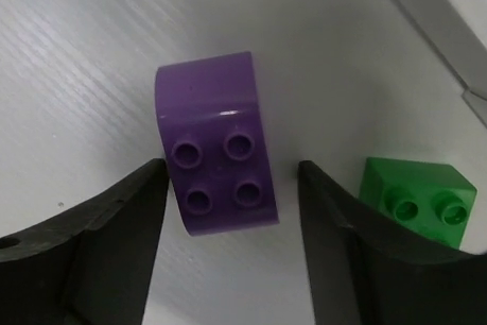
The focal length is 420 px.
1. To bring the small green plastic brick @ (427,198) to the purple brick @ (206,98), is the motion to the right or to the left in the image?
left
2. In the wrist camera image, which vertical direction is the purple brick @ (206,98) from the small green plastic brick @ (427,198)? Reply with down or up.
up
